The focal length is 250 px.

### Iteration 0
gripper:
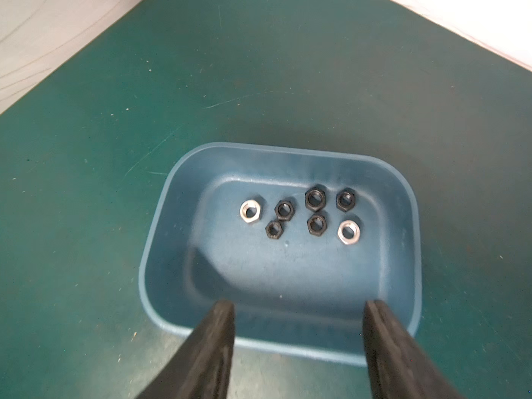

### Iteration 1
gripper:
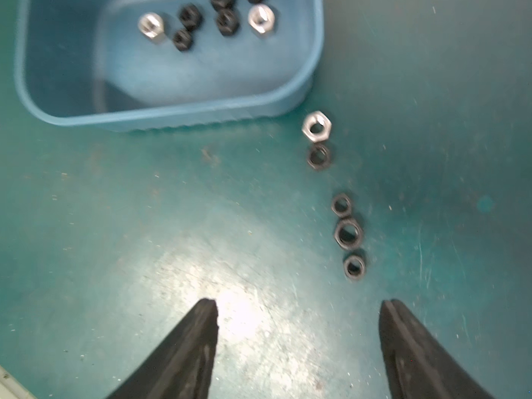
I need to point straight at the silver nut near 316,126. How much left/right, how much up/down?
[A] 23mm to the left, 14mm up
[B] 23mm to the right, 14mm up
B

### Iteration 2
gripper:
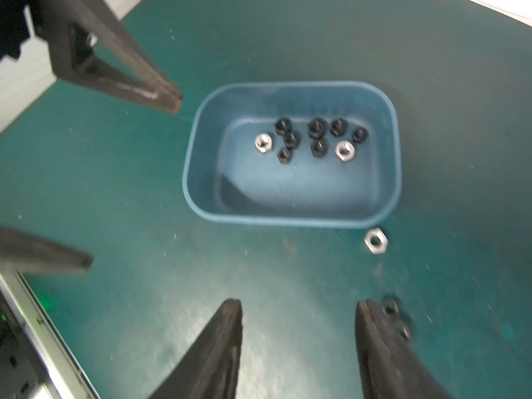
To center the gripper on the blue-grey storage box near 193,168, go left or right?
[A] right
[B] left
B
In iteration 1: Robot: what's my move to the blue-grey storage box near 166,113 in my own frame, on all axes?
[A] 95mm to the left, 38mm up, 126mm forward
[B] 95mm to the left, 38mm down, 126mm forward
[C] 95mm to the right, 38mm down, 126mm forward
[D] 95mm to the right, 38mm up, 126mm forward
A

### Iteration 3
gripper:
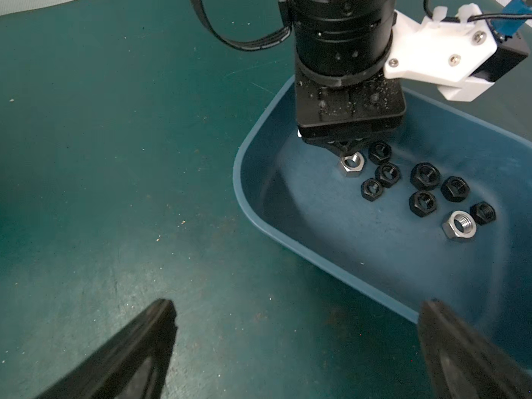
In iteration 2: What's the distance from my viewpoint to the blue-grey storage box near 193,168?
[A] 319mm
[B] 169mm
A
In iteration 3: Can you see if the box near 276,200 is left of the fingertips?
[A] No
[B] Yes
B
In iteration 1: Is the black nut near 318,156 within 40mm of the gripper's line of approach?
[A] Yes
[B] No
A
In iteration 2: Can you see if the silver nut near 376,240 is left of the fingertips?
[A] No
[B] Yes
A
